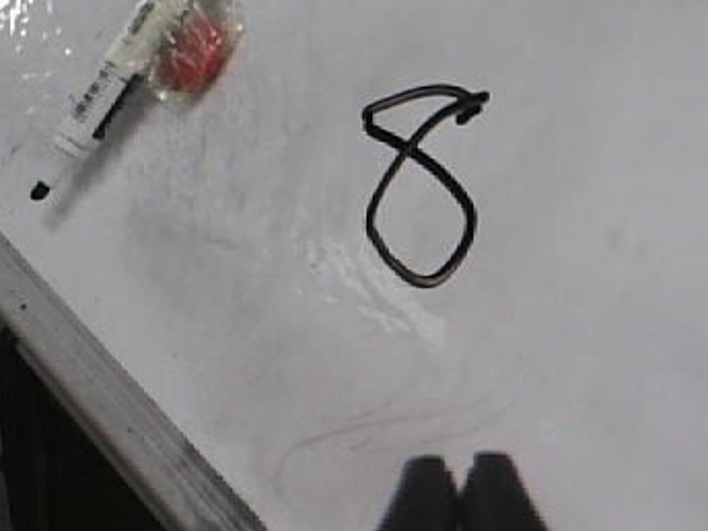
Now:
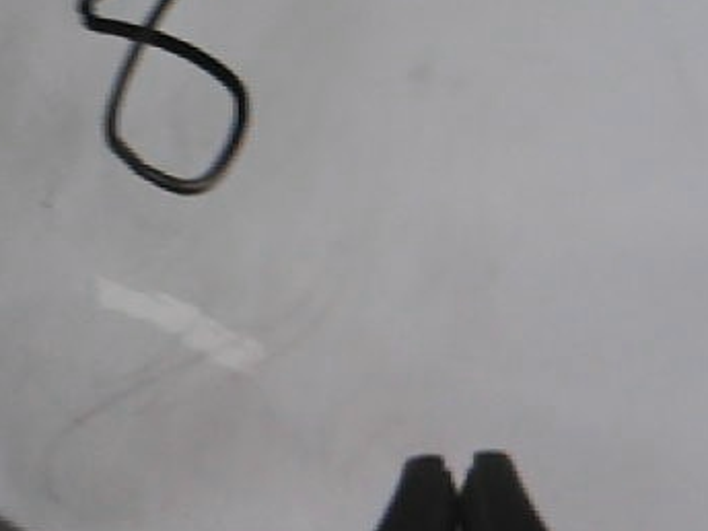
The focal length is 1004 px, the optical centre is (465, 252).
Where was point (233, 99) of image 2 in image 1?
[465, 218]
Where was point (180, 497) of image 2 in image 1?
[369, 520]
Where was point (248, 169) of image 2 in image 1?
[465, 278]
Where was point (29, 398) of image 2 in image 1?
[275, 413]
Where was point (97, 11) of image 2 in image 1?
[376, 120]
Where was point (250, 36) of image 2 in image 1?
[487, 169]
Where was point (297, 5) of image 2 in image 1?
[529, 153]
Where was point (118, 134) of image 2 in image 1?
[374, 224]
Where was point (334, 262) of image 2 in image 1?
[517, 371]
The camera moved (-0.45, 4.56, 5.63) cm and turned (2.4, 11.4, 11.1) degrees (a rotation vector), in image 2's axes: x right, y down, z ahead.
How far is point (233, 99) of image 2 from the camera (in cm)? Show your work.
In image 1: (465, 218)
Lens distortion: small
With the camera's turn undone = (465, 218) rotated by (-2.4, -11.4, -11.1) degrees = (261, 280)
Disparity in y = 280 - 99 = 181 px
Pixels from centre = 280 - 252 = 28 px
Depth = (focal length * move down - pixels from centre * move ahead) / disparity = (1004 * 4.56 - 28 * 5.63) / 181 = (4578.24 - 157.64) / 181 = 4420.6 / 181 = 24.4 cm
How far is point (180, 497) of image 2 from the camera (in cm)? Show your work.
In image 1: (369, 520)
Lens distortion: small
With the camera's turn undone = (369, 520) rotated by (-2.4, -11.4, -11.1) degrees = (221, 610)
Disparity in y = 610 - 497 = 113 px
Pixels from centre = 610 - 252 = 358 px
Depth = (focal length * move down - pixels from centre * move ahead) / disparity = (1004 * 4.56 - 358 * 5.63) / 113 = (4578.24 - 2015.54) / 113 = 2562.7 / 113 = 22.7 cm
